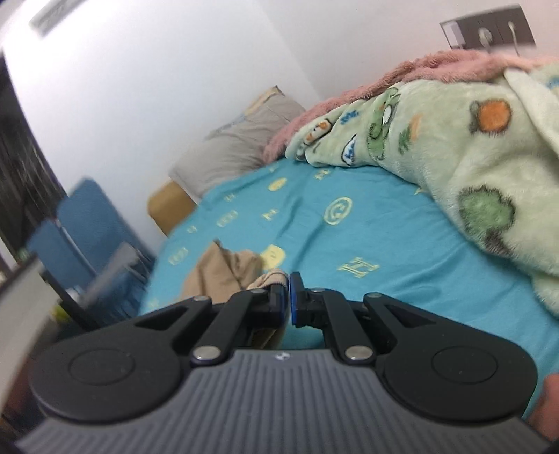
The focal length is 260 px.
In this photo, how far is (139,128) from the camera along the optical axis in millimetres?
1168

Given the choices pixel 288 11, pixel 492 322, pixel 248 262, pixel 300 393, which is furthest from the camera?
pixel 288 11

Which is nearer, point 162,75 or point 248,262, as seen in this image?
point 248,262

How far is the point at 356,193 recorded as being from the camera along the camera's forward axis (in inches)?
21.15

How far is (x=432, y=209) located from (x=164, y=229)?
3.914ft

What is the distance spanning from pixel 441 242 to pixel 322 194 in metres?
0.36

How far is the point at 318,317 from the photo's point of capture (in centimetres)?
9.1

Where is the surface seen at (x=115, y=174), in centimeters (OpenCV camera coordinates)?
(-93.1, -23.3, 120.0)

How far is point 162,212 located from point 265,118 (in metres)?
0.67

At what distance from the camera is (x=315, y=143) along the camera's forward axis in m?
0.77

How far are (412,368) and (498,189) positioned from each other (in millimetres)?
225

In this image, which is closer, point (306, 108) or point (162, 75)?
point (162, 75)

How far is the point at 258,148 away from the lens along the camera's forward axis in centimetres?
113.4

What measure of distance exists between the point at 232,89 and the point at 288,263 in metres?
1.13

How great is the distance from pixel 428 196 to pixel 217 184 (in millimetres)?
893

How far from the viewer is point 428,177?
298 millimetres

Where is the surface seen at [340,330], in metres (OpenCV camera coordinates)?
(0.016, 0.032, 0.068)

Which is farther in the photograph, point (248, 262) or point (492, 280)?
point (248, 262)

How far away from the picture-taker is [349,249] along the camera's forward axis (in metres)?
0.41

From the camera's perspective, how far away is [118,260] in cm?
112.9

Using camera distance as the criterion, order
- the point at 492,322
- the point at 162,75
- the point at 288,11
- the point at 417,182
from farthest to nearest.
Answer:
the point at 162,75, the point at 288,11, the point at 417,182, the point at 492,322

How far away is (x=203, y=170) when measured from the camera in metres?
1.12

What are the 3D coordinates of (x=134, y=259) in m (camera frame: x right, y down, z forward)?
(-0.716, 0.207, 1.082)
